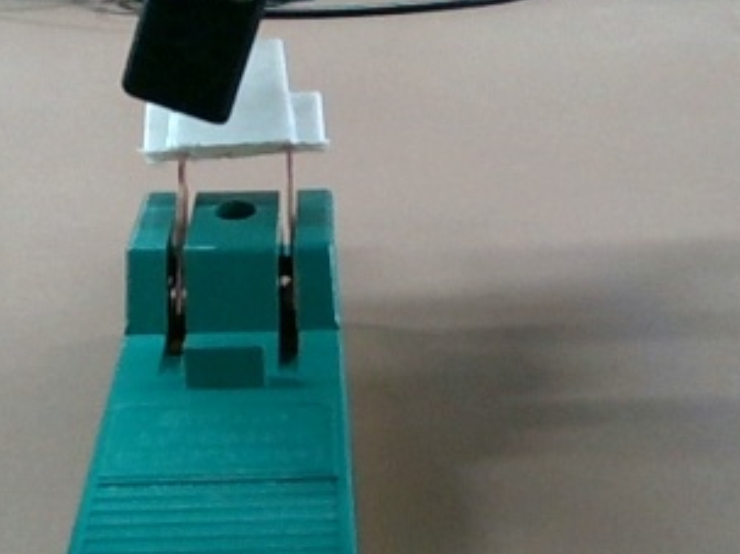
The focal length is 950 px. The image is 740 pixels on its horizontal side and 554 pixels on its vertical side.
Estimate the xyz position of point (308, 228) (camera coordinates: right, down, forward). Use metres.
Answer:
(-0.013, -0.010, 0.198)

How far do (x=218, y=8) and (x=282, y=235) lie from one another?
1.87 inches

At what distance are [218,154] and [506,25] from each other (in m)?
0.340

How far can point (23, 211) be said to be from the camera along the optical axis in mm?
317

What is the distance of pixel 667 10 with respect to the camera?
52.4 centimetres

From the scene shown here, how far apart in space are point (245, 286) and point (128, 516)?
0.055m

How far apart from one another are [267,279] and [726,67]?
32.3 centimetres

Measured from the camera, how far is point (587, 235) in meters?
0.291

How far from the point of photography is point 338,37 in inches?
19.35

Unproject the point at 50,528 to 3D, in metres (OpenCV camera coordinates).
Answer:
(-0.064, 0.050, 0.187)

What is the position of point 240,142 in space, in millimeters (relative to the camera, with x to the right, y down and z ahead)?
(-27, -28, 195)

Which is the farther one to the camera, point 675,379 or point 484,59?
point 484,59

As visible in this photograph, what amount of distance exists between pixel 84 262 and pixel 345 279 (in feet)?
0.264

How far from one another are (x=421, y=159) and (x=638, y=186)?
0.255ft

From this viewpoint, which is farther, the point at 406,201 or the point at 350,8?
the point at 350,8

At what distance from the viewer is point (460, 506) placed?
0.623ft

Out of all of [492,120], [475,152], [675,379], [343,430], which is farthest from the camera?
[492,120]

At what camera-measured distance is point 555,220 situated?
301mm

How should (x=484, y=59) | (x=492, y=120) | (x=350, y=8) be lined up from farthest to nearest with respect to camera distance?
(x=350, y=8) → (x=484, y=59) → (x=492, y=120)

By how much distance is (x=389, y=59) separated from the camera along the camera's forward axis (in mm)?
455

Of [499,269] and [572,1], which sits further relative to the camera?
[572,1]

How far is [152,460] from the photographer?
158 millimetres

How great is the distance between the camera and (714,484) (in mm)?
193
